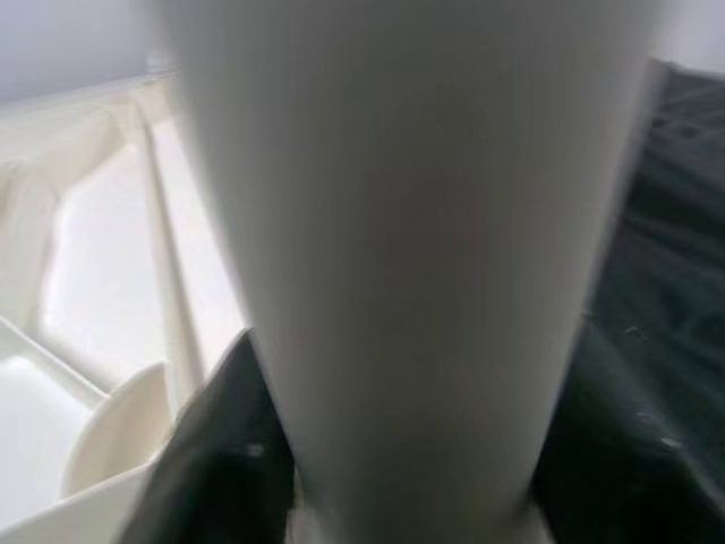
Operator: Checking: how far is the spot at x=459, y=484 from my camera right now?
A: 2 inches
B: 1 inch
Robot: A
Operator: Looking at this photo, what's the depth of the spot at x=350, y=179?
A: 2 inches
B: 5 inches
C: 3 inches
D: 1 inch
Robot: A
Operator: Please tell me the depth of the spot at x=580, y=116 as seen from the camera.
A: 3 inches
B: 2 inches
C: 4 inches
Robot: B
Operator: distance from the spot at x=580, y=116 to the spot at x=363, y=128 (inches)? A rough figure will do.
Robot: 1 inch.
Operator: distance from the spot at x=214, y=119 to the spot at x=459, y=484 (inches)? A rough figure will do.
Robot: 2 inches.
Operator: Check whether the distance from the camera to the spot at x=259, y=384 exceeds 1 inch.
A: Yes
B: No
Robot: A
